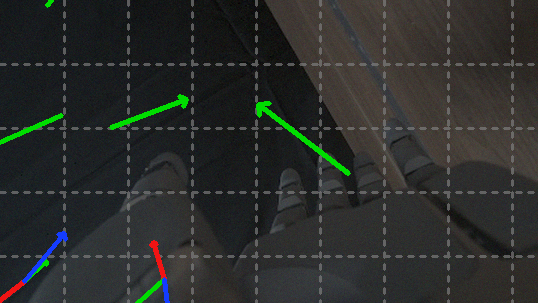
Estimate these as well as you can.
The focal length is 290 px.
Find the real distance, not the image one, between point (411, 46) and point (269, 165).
The Euclidean distance from point (411, 46) to point (269, 165) measures 15.6 in.
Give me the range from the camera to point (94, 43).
Point (94, 43) has a depth from the camera of 23.8 in.
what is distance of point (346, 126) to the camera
As far as I can tell, point (346, 126) is 19.7 in from the camera.
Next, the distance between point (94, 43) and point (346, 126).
The distance separating point (94, 43) and point (346, 126) is roughly 20.6 in.
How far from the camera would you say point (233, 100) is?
Point (233, 100) has a depth from the camera of 23.2 in.
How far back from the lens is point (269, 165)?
The camera is separated from point (269, 165) by 22.9 in.
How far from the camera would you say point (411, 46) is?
The distance from the camera to point (411, 46) is 8.4 in.
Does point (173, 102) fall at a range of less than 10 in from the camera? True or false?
False.
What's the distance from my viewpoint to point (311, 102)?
The distance between the lens and point (311, 102) is 23.3 in.
